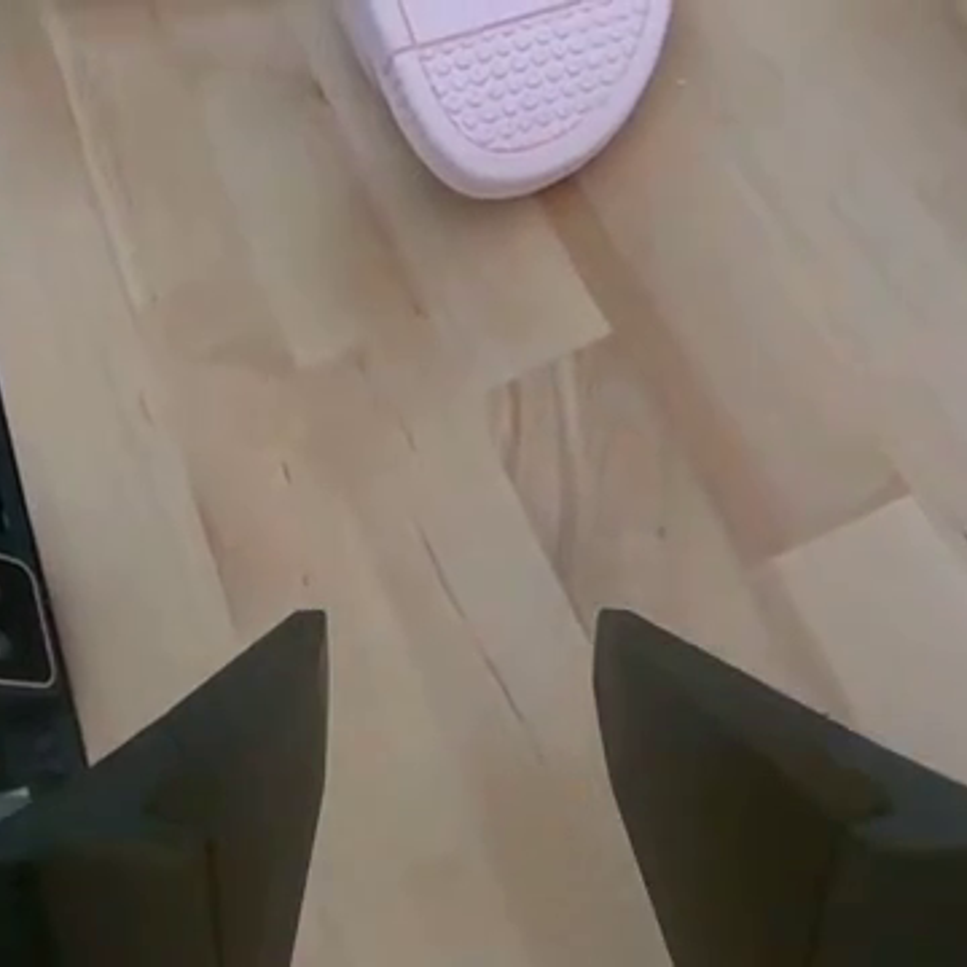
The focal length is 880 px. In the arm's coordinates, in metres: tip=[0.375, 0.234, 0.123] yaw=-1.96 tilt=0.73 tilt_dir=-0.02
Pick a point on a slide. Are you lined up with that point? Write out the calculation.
Slide: at (511, 89)
Where the gripper would land if lowered straight down: (598, 708)
Error right in the picture ≈ -0.009 m
Error up in the picture ≈ 0.172 m
Picture right, in the arm's axes = (cos(yaw), sin(yaw)) = (cos(-1.96), sin(-1.96)) = (-0.379, -0.925)
Picture up, in the arm's axes = (-sin(yaw), cos(yaw)) = (0.925, -0.379)
Move = error right * picture right + error up * picture up = -0.009 * (-0.379, -0.925) + 0.172 * (0.925, -0.379) = (0.163, -0.057) m
Goal = tip + move = (0.375, 0.234) + (0.163, -0.057) = (0.538, 0.177) m
Length of the move = sqrt(0.163^2 + (-0.057)^2) = 0.173 m
Lined up (within 0.02 m)? 0.173 >= 0.02, so no
